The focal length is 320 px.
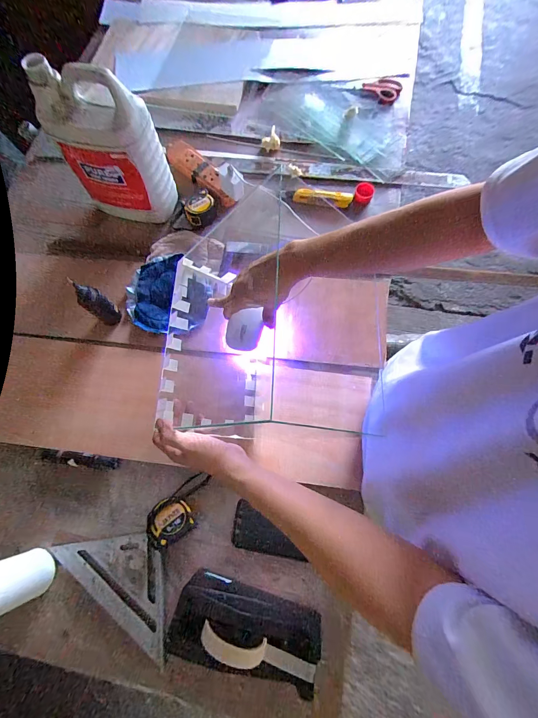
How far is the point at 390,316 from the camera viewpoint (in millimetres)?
1460

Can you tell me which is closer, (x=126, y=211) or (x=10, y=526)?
(x=10, y=526)

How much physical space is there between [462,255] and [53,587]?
0.760 m

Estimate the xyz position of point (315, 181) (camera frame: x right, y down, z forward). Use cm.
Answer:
(10.6, -40.4, 72.1)

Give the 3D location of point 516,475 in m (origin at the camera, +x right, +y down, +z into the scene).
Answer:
(0.174, 0.082, 0.221)

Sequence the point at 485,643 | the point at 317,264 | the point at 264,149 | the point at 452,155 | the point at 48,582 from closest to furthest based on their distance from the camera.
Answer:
the point at 485,643
the point at 317,264
the point at 48,582
the point at 264,149
the point at 452,155

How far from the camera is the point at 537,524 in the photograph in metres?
0.199

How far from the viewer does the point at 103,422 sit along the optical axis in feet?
1.846

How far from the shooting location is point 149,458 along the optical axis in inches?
21.91

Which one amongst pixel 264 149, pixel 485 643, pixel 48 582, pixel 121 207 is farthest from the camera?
pixel 264 149

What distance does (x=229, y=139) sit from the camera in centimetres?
77.7

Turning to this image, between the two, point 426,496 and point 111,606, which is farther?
point 111,606

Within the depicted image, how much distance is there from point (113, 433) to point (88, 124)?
1.691ft

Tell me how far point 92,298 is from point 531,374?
0.611m

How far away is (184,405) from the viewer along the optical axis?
1.615 feet

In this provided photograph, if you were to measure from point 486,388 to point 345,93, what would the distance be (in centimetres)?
86.4

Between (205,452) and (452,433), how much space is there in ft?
0.910

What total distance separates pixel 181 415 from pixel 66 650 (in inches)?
14.99

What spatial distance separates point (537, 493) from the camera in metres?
0.204

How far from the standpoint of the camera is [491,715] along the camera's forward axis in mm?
176

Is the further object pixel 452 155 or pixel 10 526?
pixel 452 155

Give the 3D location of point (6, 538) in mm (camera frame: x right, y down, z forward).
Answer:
(-423, 289, 509)

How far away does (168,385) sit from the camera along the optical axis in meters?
0.473
